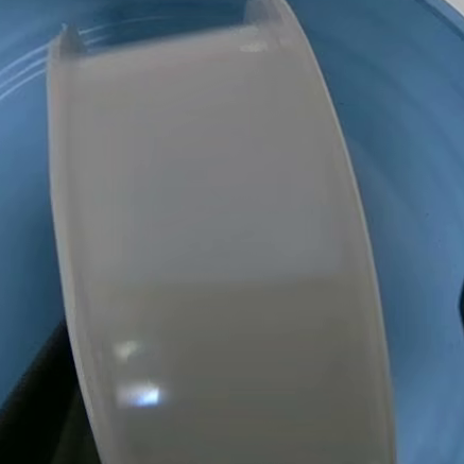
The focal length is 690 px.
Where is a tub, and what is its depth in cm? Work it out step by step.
Pixel: (219, 295)
Edges: (71, 342), (377, 281)
Apparent size = √((377 − 71)² + (342 − 281)²) = 312 px
Actual size ≈ 4.1 cm
Depth = focal length × actual size ÷ apparent size = 690 × 4.1 ÷ 312 = 9.1 cm
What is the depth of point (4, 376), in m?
0.187
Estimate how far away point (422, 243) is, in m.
0.192
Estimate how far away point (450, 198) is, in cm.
19.0
